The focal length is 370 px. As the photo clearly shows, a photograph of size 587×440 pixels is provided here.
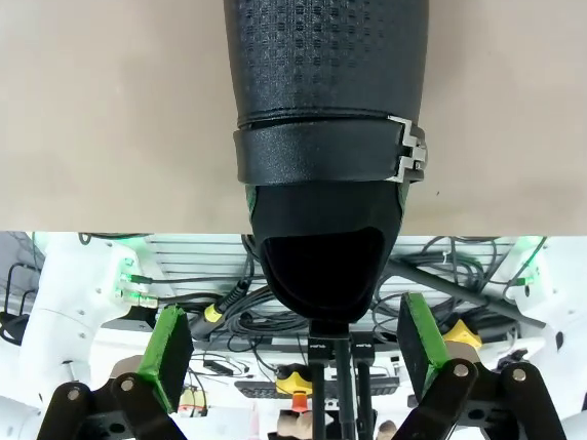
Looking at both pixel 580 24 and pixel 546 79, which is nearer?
pixel 580 24

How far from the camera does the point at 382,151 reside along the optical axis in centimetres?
12.5

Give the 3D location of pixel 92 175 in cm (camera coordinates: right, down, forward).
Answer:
(-14.9, -3.3, 24.9)

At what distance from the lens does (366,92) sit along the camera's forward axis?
119 millimetres

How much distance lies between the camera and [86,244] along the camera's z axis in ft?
1.668

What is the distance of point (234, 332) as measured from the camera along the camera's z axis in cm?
71.6

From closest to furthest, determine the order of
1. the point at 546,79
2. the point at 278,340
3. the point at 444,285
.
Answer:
1. the point at 546,79
2. the point at 444,285
3. the point at 278,340

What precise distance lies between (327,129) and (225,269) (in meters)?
0.517

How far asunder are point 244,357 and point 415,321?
739mm

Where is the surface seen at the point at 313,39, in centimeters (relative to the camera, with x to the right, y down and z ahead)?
(0.7, -5.9, 11.2)

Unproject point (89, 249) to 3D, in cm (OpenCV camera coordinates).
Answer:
(-31.1, 4.5, 51.0)

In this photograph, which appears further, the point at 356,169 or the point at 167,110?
the point at 167,110

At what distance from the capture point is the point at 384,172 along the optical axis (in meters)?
0.128

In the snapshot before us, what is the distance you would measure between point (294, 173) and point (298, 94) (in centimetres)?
2.6

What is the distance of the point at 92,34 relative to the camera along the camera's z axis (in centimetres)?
16.4

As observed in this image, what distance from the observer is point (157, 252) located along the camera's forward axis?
58.0 centimetres

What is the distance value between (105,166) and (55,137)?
0.043m

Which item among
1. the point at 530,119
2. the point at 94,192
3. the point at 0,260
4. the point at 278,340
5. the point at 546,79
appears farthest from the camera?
the point at 0,260

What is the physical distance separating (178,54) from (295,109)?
100 mm

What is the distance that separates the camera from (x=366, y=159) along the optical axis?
124 mm

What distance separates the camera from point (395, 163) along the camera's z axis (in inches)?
5.10

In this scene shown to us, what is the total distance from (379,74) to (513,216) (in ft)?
0.726

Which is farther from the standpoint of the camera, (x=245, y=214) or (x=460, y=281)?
(x=460, y=281)
